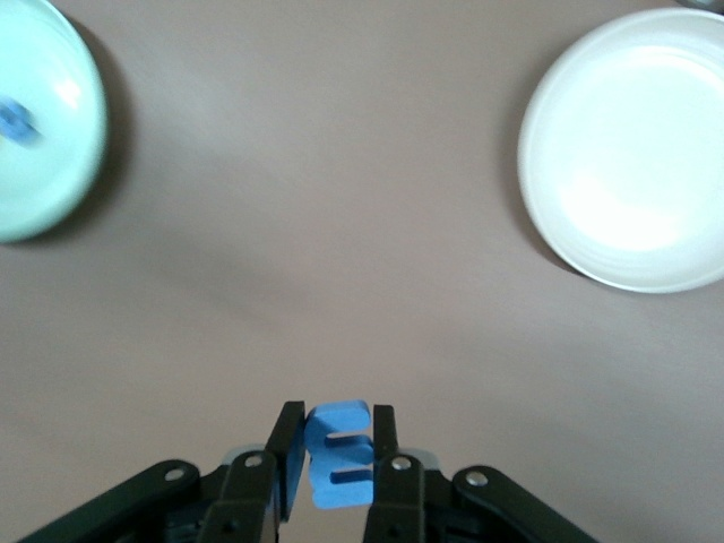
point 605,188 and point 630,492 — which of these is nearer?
point 605,188

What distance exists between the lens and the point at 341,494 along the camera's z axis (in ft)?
0.48

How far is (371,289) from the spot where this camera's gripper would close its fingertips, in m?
0.20

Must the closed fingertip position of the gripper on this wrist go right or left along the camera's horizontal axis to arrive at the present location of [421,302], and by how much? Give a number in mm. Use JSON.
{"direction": "right", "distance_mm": 56}

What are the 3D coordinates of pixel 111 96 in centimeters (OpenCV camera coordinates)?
(-20.7, -14.6, 35.3)

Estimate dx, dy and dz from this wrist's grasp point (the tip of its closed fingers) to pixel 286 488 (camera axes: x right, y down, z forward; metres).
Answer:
(-0.012, -0.001, -0.038)

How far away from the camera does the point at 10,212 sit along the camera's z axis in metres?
0.36

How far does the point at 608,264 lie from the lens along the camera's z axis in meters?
0.34

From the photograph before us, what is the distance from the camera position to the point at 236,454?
0.12 m

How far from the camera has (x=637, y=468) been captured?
366mm

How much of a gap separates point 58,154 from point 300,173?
19.8 centimetres

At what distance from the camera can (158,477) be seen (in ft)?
0.35

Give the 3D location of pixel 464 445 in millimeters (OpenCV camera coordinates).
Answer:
(84, 143, 371)

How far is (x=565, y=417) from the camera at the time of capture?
0.36 metres

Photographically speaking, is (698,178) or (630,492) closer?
(698,178)

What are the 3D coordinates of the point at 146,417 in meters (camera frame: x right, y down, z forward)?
(-0.192, 0.124, 0.381)

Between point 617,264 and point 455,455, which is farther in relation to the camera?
point 455,455

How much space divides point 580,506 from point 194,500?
0.38 meters

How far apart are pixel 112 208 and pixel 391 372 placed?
0.27m

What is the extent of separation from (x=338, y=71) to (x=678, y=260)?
11.84 inches

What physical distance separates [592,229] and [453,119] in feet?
0.45

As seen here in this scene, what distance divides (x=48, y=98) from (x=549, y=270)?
0.43 meters

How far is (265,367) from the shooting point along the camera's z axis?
0.37 meters

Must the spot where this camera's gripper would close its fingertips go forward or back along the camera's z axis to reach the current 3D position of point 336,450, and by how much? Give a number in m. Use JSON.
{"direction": "back", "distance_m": 0.020}

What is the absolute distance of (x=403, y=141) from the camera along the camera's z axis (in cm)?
34.8
